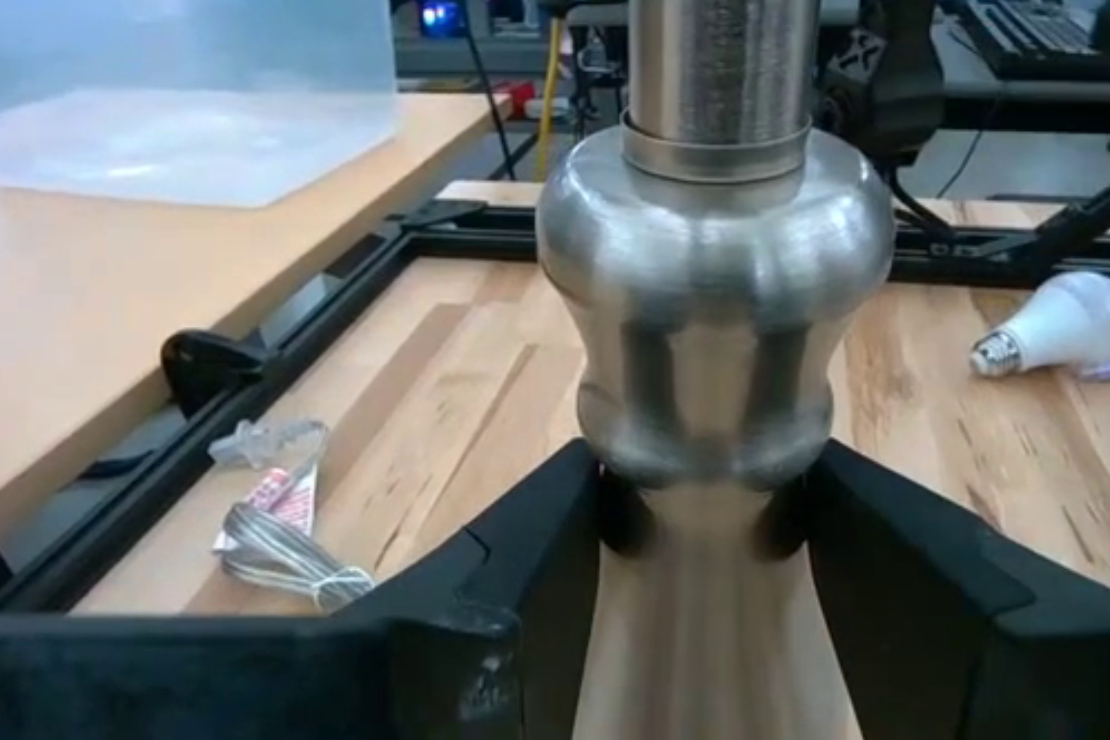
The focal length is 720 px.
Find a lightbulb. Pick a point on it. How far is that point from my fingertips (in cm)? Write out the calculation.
Where the fingertips would meet: pixel (716, 473), depth ≈ 11.0 cm
Lightbulb: pixel (1070, 326), depth ≈ 45.3 cm
Forward = object depth − fingertip depth = 45.3 − 11.0 = 34.3 cm
Right of the fingertips ≈ 25.6 cm
Down from the fingertips ≈ -3.2 cm
Total distance = √(forward² + right² + down²) = √(34.3² + 25.6² + (-3.2)²) = 42.9 cm
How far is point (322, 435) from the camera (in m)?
0.41
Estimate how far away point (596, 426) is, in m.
0.09
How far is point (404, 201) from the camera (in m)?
0.78
